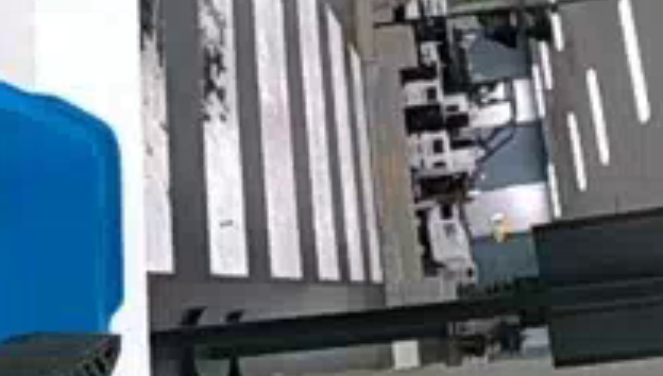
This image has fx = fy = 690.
What's the distance from my viewpoint to the spot at (192, 17)? Roughly is fine. Reply in plain English.
The depth of the spot at (192, 17) is 2.8 meters.
What margin of depth does the spot at (393, 33) have over the spot at (221, 43)? Roughly is fine. Reply in plain English.
Relative to the spot at (221, 43), the spot at (393, 33) is further back by 4.2 meters.
In the actual world, the spot at (364, 186) is how far from the spot at (221, 43)? Roughly is fine. Reply in plain English.
The spot at (364, 186) and the spot at (221, 43) are 3.4 meters apart.
